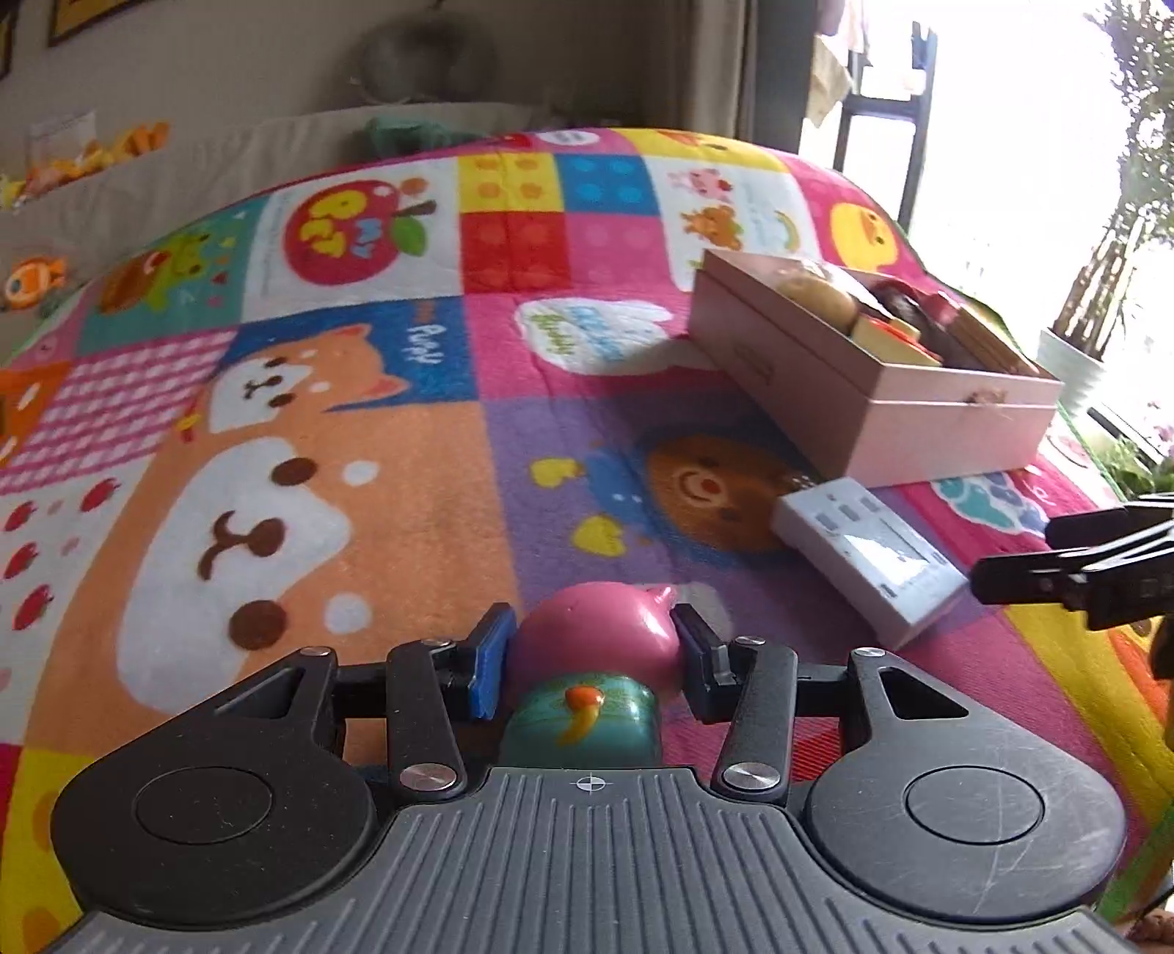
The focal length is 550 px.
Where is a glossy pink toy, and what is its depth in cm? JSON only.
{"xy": [593, 627], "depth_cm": 11.9}
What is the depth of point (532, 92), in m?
1.092
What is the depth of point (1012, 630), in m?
0.181
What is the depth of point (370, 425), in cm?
26.2
